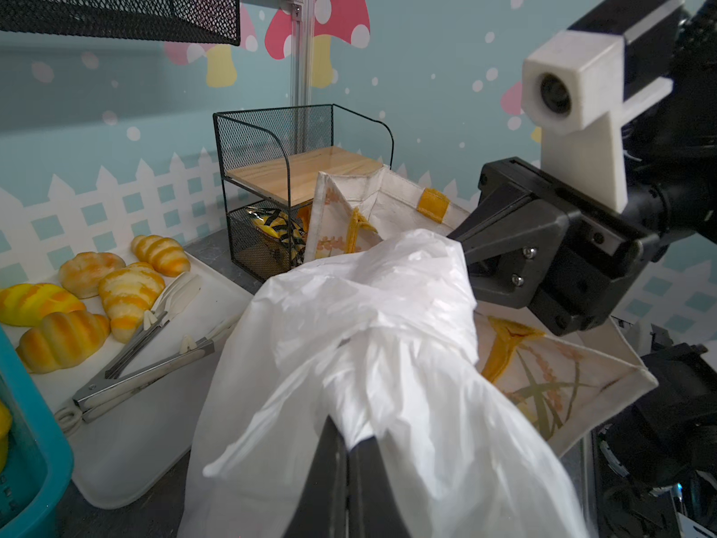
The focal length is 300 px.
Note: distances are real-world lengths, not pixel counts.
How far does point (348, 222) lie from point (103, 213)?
45.4cm

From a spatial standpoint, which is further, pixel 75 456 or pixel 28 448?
pixel 75 456

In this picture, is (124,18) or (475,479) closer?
(475,479)

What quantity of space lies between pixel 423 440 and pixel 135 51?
2.043 ft

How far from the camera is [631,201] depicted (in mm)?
181

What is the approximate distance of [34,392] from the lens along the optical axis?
9.17 inches

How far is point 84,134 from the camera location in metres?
0.426

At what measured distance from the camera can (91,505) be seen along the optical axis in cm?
26.7

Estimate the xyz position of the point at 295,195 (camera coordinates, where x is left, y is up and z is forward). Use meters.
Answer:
(0.095, 0.103, 0.442)

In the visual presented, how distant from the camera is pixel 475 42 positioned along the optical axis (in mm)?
532

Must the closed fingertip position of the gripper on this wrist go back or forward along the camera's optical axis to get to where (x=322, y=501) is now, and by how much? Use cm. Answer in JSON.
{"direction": "back", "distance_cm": 3.3}

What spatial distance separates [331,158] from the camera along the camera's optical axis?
612 millimetres

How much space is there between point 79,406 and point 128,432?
0.053 metres

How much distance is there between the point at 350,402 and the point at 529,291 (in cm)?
15.7

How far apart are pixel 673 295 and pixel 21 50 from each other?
3.374 ft

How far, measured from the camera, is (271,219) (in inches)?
18.63

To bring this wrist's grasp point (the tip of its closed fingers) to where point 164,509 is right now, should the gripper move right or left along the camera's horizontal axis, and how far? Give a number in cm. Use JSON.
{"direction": "left", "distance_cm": 17.3}

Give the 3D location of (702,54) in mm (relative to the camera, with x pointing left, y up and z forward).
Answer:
(-175, 102, 157)

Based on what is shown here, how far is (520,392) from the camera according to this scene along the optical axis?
26.3 cm

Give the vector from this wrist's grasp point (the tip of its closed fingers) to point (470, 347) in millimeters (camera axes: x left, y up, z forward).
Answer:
(-39, 25, 0)

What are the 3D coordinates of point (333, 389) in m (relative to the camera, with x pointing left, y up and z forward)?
(0.007, -0.030, 0.081)

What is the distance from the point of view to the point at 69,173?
0.427 meters

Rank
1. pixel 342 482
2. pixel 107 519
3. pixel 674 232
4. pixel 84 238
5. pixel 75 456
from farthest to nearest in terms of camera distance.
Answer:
1. pixel 84 238
2. pixel 75 456
3. pixel 107 519
4. pixel 674 232
5. pixel 342 482

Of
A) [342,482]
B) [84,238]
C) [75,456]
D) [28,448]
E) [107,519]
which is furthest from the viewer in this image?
[84,238]

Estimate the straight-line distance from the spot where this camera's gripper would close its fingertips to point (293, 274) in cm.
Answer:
6.5

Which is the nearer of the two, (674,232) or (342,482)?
(342,482)

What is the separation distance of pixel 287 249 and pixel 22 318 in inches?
13.98
